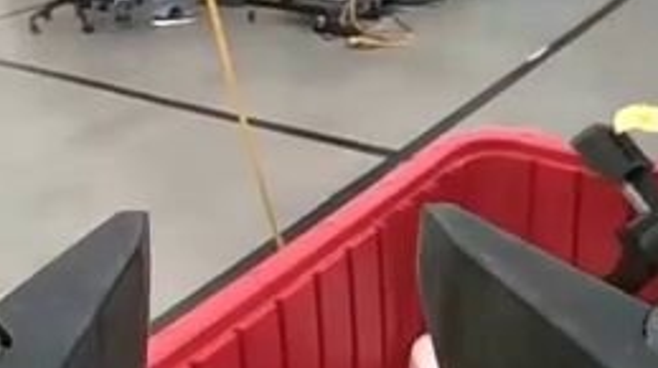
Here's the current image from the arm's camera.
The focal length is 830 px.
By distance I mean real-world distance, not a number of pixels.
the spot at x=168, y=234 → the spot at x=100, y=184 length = 0.51 m
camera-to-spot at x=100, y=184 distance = 2.98 m
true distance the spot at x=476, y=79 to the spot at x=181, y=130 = 1.33 m
